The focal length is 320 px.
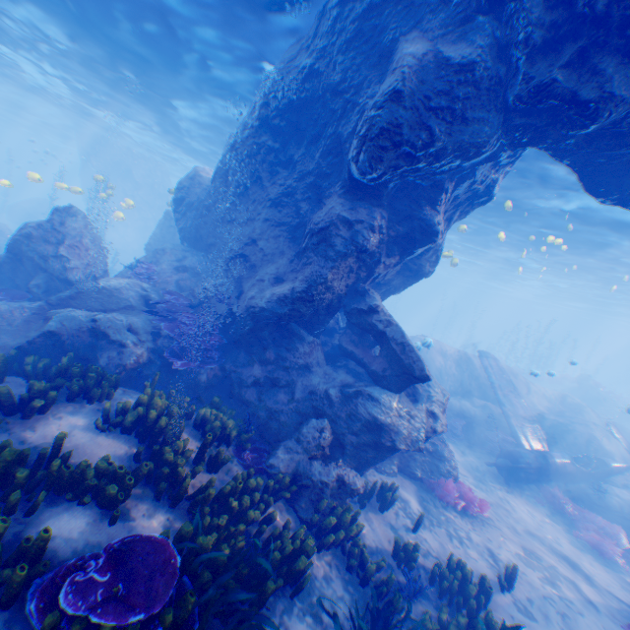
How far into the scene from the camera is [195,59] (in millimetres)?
13836

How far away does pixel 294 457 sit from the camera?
7.29 m

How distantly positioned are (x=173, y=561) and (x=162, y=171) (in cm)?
4782

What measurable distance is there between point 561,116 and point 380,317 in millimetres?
5625

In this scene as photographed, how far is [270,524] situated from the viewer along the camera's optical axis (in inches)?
234

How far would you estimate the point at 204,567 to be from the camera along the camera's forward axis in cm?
452

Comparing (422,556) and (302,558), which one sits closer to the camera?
(302,558)

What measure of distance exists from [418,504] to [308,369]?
16.8 feet

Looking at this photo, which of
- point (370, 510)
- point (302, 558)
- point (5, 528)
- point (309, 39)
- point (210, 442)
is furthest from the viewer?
point (309, 39)

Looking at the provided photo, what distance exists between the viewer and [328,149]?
30.7ft

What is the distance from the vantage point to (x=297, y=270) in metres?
9.38

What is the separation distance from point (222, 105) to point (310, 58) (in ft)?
36.1

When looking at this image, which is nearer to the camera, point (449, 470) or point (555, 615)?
point (555, 615)

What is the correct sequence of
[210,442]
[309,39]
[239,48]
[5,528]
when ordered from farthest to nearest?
[239,48]
[309,39]
[210,442]
[5,528]

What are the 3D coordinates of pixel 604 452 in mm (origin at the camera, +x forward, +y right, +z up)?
(15867, 14603, -6917)

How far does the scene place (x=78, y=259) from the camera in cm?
1096

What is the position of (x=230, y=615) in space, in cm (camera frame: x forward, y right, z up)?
(404, -108, -386)

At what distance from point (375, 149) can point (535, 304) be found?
8069cm

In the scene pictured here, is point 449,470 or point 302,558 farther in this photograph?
point 449,470

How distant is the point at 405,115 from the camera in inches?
257

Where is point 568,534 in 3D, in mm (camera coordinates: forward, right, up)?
(11570, 9310, -8045)

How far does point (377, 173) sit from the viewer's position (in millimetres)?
7312

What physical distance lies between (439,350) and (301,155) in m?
16.0
